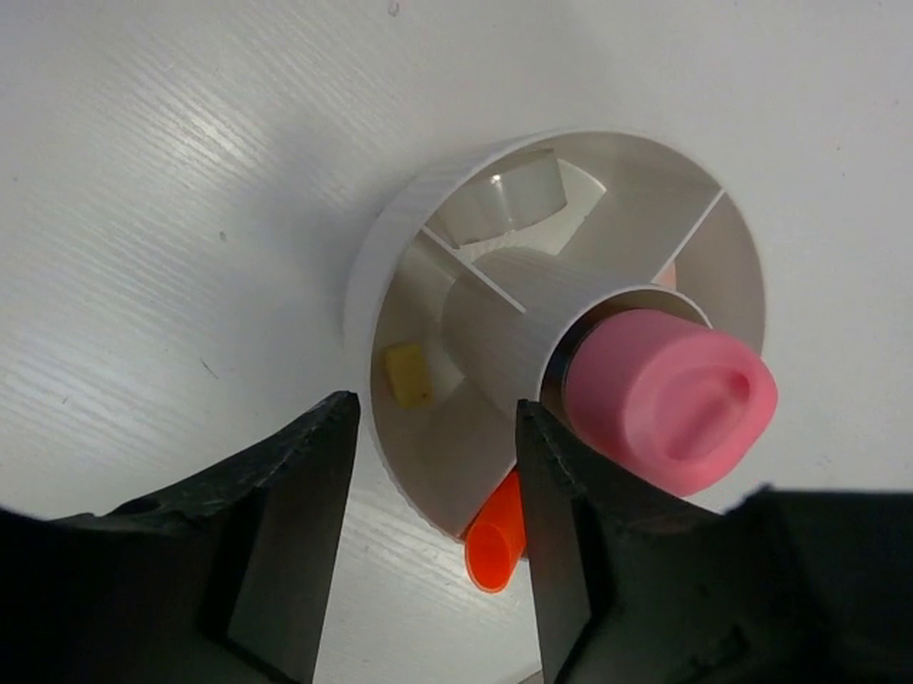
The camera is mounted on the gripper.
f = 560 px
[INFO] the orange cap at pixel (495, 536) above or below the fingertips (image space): below
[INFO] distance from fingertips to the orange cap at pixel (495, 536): 5cm
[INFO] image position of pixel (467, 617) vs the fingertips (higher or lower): lower
